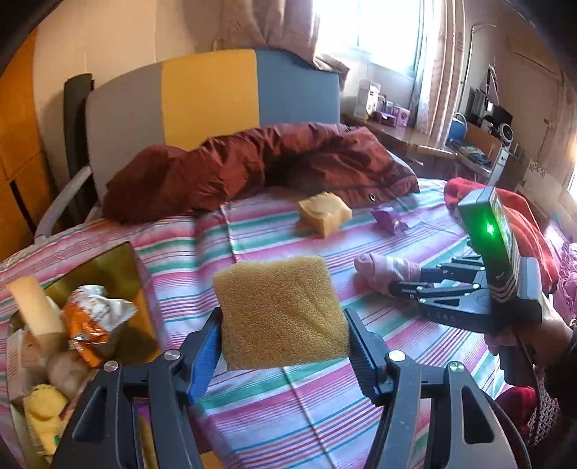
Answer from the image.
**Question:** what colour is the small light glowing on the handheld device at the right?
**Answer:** green

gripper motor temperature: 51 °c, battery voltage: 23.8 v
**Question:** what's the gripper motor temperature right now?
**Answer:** the gripper motor is at 51 °c.

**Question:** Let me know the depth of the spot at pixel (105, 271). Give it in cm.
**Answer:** 22

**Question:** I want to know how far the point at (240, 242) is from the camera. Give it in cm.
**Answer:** 31

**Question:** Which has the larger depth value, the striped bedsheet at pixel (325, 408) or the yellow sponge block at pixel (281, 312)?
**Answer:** striped bedsheet

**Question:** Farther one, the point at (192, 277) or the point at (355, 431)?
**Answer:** point at (192, 277)

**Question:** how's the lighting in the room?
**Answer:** bright daylight from the window

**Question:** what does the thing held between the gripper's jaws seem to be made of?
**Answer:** sponge or foam

